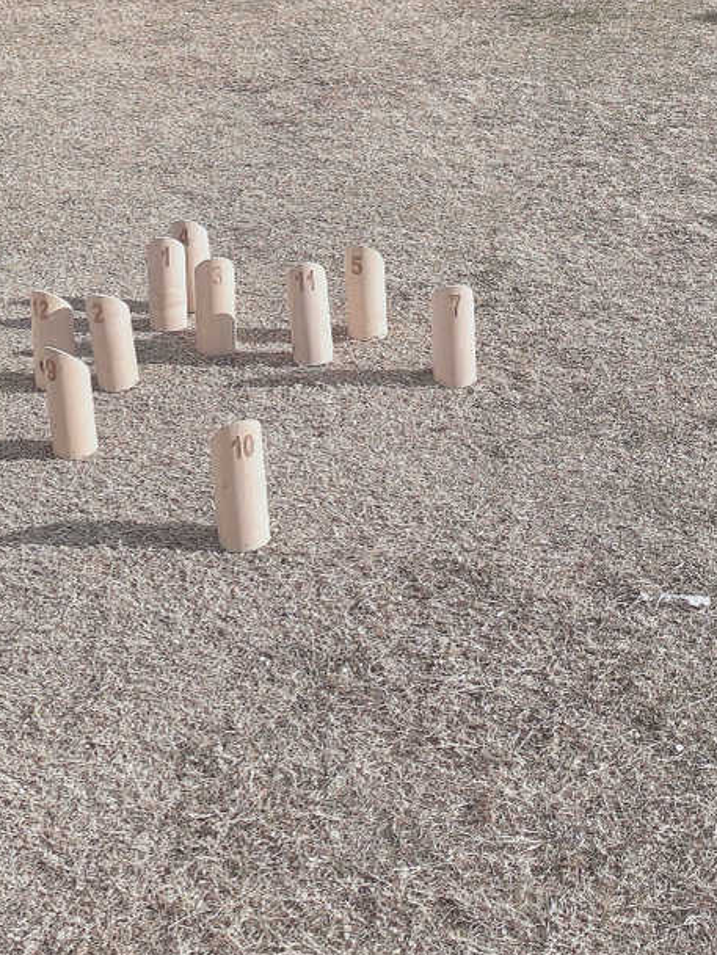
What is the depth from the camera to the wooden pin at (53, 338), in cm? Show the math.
Opposite edges: (38, 291), (42, 389)
Real size parallel to the image plane ≈ 26.0 cm
Size in pixels = sqrt((42 - 38)^2 + (389 - 291)^2) = 98 px
Focal length ≈ 1580 px
Distance from the camera = focal length * real size / size in pixels = 1580 * 26.0 / 98 = 419.2 cm
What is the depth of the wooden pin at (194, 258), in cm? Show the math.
Opposite edges: (172, 226), (192, 315)
Real size parallel to the image plane ≈ 27.0 cm
Size in pixels = sqrt((192 - 172)^2 + (315 - 226)^2) = 91 px
Distance from the camera = focal length * real size / size in pixels = 1580 * 27.0 / 91 = 468.8 cm
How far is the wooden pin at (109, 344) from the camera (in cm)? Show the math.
Opposite edges: (107, 294), (118, 393)
Real size parallel to the image plane ≈ 25.9 cm
Size in pixels = sqrt((118 - 107)^2 + (393 - 294)^2) = 100 px
Distance from the camera = focal length * real size / size in pixels = 1580 * 25.9 / 100 = 409.2 cm
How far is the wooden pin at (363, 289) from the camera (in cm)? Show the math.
Opposite edges: (363, 246), (366, 342)
Real size parallel to the image plane ≈ 26.5 cm
Size in pixels = sqrt((366 - 363)^2 + (342 - 246)^2) = 96 px
Distance from the camera = focal length * real size / size in pixels = 1580 * 26.5 / 96 = 436.1 cm
